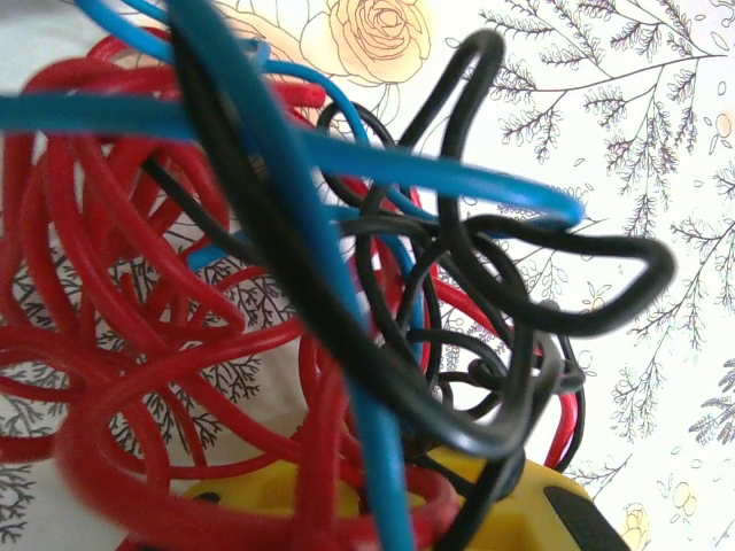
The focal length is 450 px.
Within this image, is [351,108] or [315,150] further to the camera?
[351,108]

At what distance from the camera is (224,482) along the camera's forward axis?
6.8 centimetres

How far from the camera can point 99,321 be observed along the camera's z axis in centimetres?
7.7

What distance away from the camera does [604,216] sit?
134mm

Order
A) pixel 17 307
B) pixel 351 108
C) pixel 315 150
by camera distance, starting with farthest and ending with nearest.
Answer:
pixel 351 108, pixel 17 307, pixel 315 150

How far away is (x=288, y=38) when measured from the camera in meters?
0.096

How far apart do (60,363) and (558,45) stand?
5.65 inches

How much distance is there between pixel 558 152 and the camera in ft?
0.418

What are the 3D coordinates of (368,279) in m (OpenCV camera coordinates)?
(-0.001, 0.001, 0.073)

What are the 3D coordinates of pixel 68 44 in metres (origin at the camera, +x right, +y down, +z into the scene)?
(-0.054, -0.041, 0.079)

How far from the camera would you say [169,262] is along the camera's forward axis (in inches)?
2.53

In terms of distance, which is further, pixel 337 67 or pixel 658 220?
pixel 658 220

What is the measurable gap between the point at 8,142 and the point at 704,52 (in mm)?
205

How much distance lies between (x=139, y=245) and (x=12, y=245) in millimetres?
23

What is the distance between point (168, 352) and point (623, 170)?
13.8 centimetres

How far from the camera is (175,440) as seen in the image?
0.276 feet

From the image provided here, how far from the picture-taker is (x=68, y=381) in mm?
74
